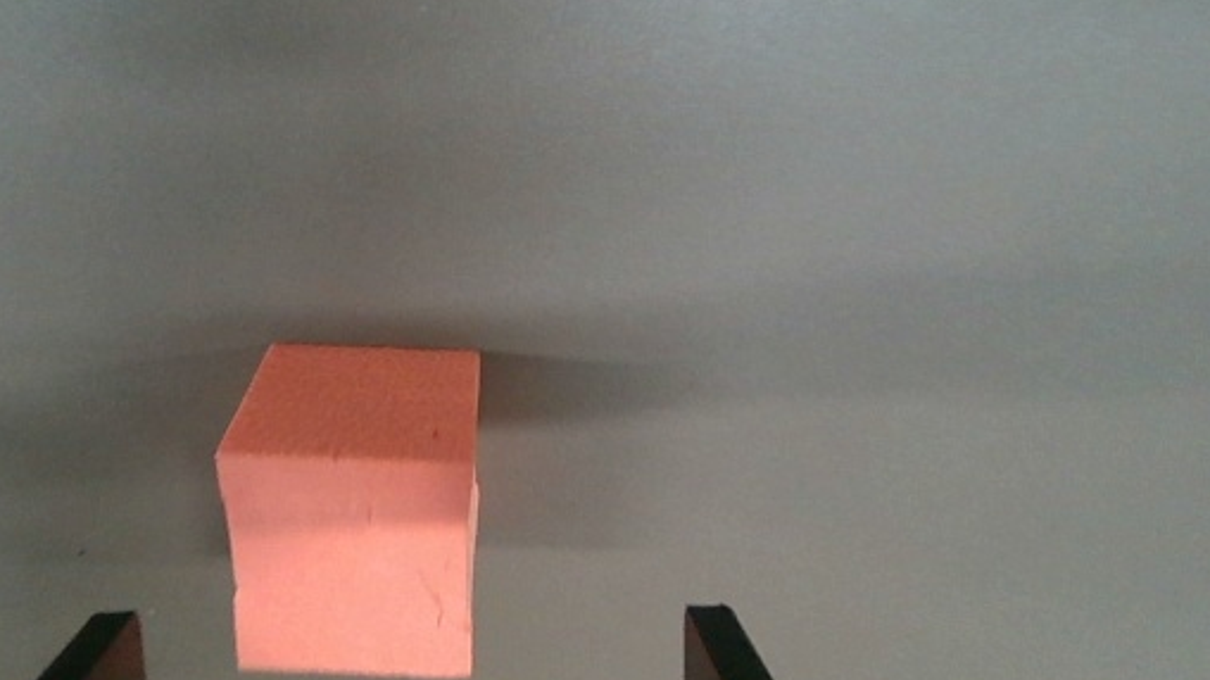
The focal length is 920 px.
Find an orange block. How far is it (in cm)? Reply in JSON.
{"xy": [350, 507], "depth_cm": 21.8}
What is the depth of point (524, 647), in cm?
30.6
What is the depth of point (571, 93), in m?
0.239
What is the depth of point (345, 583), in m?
0.225
